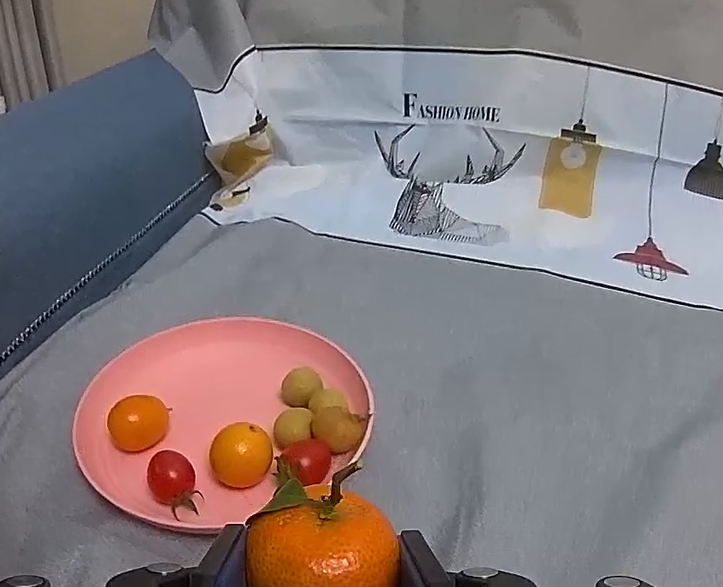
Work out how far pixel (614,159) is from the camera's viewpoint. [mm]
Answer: 686mm
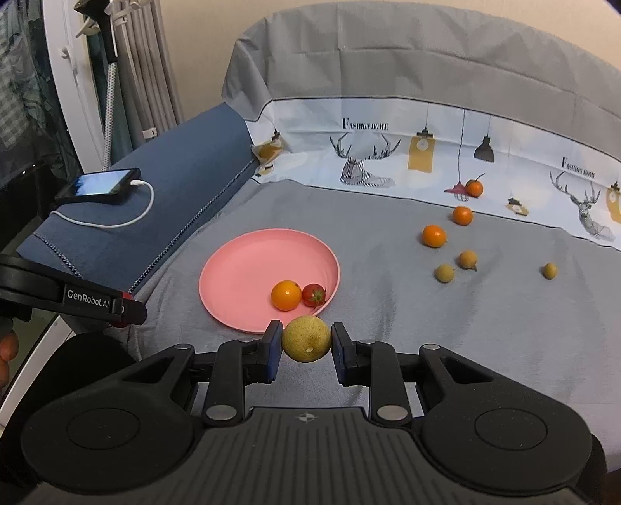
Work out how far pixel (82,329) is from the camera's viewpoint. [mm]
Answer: 313mm
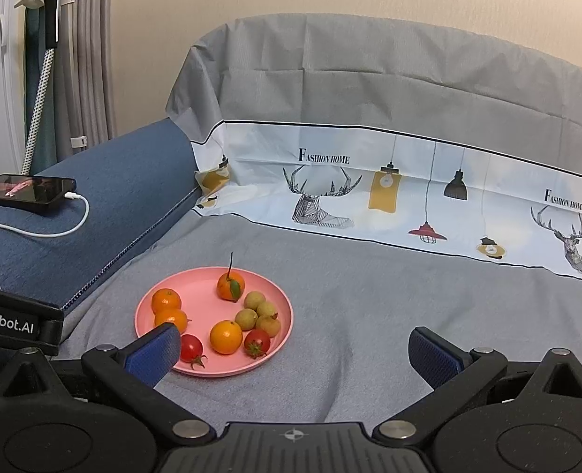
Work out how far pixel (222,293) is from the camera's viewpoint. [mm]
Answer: 469mm
